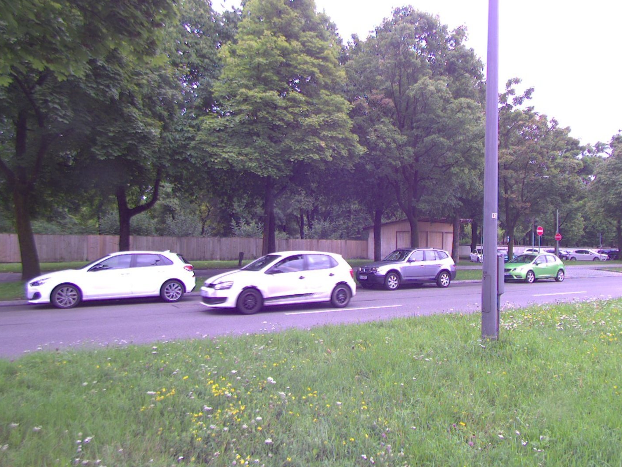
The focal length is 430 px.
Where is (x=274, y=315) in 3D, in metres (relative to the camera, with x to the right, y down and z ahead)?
(-0.76, 1.67, 9.24)

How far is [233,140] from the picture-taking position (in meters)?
15.9

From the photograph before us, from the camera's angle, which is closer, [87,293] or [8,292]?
[87,293]

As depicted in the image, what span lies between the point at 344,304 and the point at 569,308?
5.16 m

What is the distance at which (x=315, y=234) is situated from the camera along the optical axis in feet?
132

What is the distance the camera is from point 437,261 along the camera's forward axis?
1781cm

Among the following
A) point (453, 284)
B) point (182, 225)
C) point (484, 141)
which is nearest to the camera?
point (484, 141)

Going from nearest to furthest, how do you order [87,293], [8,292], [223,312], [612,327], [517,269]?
1. [612,327]
2. [223,312]
3. [87,293]
4. [8,292]
5. [517,269]

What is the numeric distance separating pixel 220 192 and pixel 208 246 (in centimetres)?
934

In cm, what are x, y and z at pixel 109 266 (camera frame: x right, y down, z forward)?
(-548, 88, 1216)

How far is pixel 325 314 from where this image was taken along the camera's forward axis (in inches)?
430

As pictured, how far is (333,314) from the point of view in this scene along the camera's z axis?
364 inches

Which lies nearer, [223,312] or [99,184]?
[223,312]

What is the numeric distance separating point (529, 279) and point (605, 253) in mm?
33294

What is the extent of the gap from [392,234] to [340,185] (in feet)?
43.8

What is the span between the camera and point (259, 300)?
10.2 meters

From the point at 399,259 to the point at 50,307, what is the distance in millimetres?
11568

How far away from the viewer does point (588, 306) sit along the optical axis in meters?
8.21

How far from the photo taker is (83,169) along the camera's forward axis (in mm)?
17632

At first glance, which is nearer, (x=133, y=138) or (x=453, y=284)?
(x=133, y=138)

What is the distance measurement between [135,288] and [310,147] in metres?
7.18

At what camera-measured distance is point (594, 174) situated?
111 feet

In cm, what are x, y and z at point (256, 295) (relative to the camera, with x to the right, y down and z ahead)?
(-127, 140, 1028)
